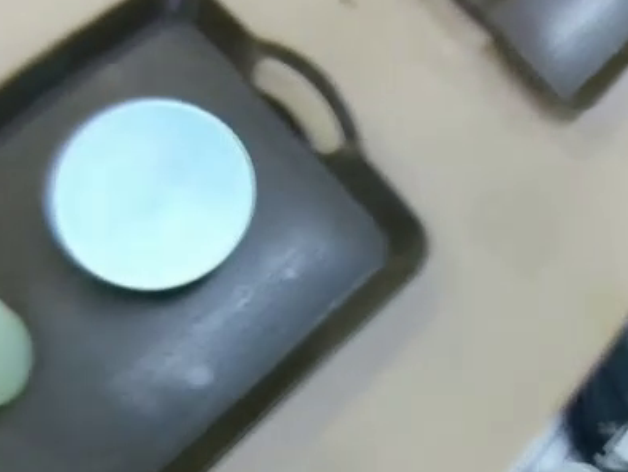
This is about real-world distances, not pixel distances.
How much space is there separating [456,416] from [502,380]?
0.159 feet

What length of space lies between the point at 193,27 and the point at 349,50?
12.0 cm

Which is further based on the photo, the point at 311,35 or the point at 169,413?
the point at 311,35

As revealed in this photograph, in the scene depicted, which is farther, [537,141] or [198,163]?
[537,141]

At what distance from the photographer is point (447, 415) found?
1.269 feet

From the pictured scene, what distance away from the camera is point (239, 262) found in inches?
14.66

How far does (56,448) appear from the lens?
313 mm

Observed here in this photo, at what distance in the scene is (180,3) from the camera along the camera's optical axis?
1.318 feet

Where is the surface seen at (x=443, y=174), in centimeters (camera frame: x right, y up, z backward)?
(9.8, 4.8, -43.2)

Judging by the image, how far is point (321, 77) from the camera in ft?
1.263

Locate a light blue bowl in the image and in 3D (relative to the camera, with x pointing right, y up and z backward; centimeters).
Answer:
(152, 195), at (-9.4, 2.5, -32.7)

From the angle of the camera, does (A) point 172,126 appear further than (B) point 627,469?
No

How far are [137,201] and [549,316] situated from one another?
318 mm

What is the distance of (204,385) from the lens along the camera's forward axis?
34.7 cm

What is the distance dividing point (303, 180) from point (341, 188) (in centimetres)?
2.8

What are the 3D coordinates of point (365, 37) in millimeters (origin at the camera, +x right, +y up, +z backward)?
(40, 160, -444)

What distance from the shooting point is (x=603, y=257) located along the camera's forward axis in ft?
1.505

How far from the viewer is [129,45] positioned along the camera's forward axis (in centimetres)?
39.2
